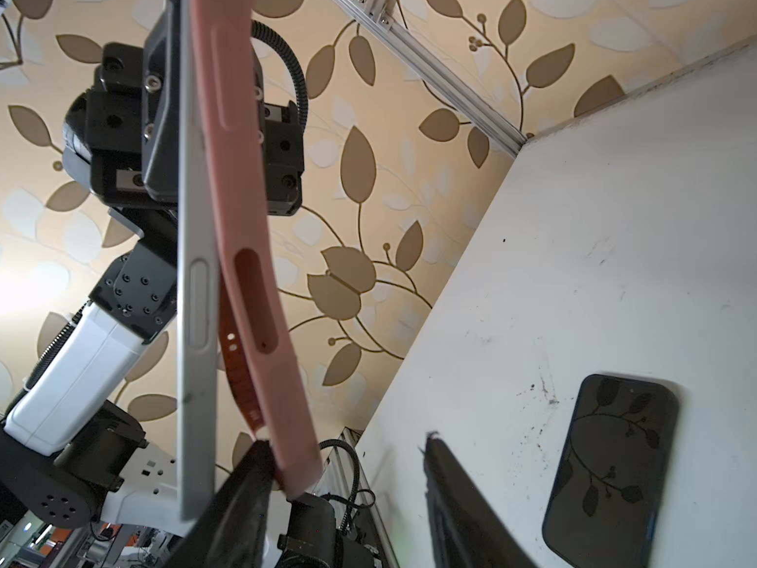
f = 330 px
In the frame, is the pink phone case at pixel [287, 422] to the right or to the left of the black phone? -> left
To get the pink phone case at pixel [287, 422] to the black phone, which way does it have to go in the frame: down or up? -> down
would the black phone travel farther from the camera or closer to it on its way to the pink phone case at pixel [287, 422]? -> closer
